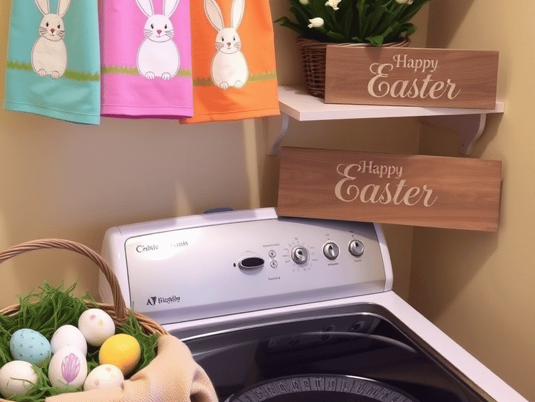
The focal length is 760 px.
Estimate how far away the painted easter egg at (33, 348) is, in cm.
101.9
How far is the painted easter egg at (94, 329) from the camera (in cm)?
107.3
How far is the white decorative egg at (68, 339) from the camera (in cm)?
103.8
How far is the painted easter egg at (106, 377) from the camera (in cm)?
97.7
